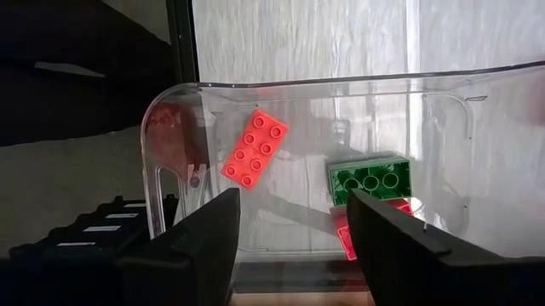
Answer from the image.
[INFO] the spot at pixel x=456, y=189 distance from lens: 25.5 cm.
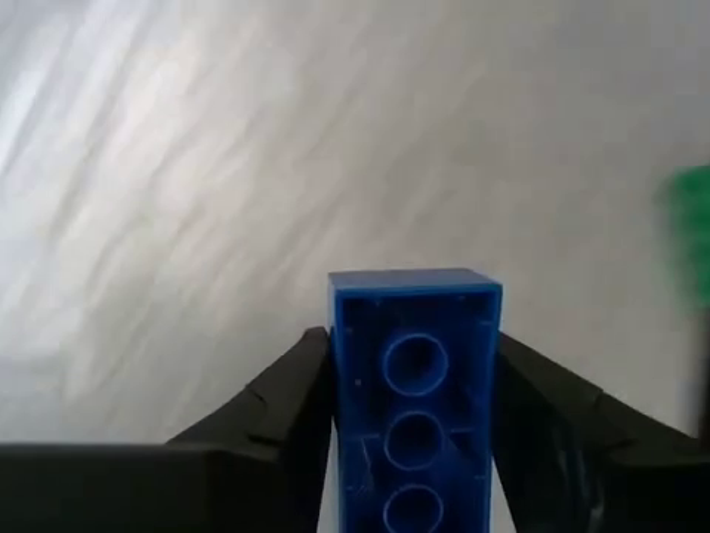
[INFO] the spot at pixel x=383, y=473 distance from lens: 8.8 cm.
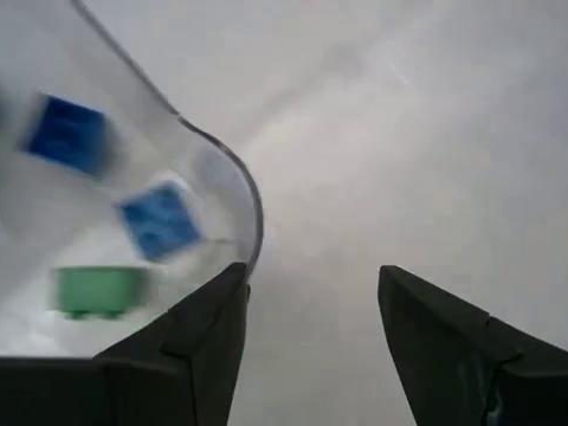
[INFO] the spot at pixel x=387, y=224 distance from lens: 22.9 cm.
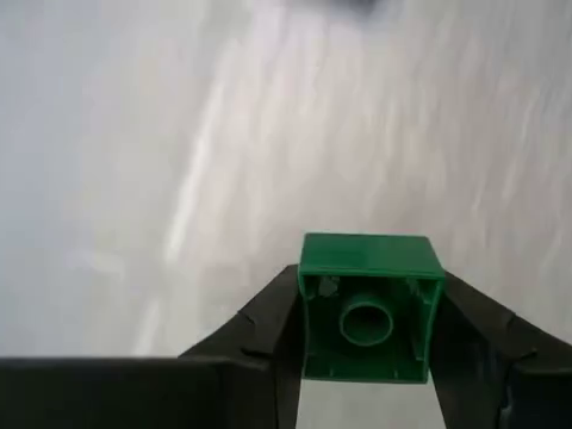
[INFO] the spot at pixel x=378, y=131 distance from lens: 20.6 cm.
